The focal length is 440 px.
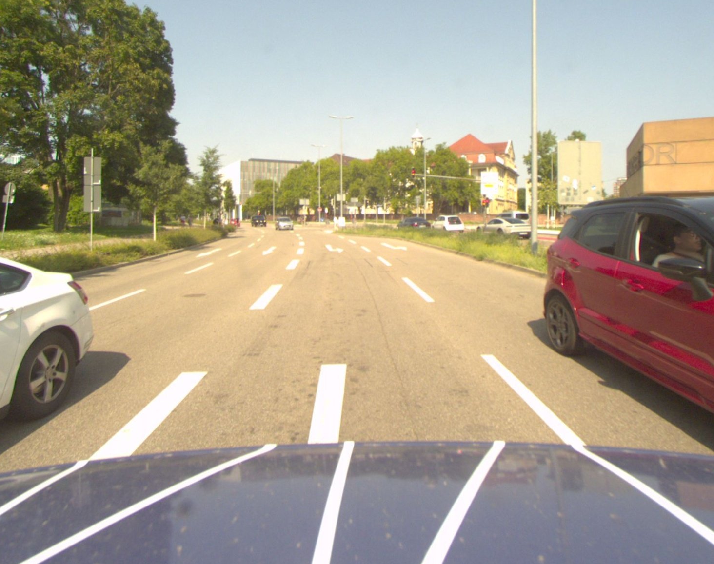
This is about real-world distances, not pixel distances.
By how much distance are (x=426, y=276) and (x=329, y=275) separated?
267 cm

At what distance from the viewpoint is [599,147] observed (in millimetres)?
11037

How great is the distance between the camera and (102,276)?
13.8 meters

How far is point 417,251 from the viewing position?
1981 cm

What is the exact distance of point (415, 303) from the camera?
845 cm

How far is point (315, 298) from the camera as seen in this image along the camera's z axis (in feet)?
30.1

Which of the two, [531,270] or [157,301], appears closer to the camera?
[157,301]

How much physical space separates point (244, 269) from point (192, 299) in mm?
5210

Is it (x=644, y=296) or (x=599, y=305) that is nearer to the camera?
(x=644, y=296)

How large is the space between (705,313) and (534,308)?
16.6 feet

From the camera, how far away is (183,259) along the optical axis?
1856cm

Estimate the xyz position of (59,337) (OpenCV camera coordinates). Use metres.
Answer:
(-2.51, 0.45, 3.79)

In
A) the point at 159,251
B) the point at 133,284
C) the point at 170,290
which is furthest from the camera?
the point at 159,251

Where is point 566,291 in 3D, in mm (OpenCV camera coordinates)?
(2079, 71, 4523)

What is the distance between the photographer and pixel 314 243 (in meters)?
27.1

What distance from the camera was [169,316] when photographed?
7.90 metres

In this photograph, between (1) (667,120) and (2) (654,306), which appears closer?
(2) (654,306)

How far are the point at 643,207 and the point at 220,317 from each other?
34.6 metres

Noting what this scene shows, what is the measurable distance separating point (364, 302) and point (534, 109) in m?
8.74

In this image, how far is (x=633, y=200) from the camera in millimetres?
36419

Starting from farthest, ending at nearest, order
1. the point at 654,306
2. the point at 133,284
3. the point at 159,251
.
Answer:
the point at 159,251
the point at 133,284
the point at 654,306

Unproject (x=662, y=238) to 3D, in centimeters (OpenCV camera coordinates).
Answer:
(231, -34, 339)

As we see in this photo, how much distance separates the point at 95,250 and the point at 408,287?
12.5 metres
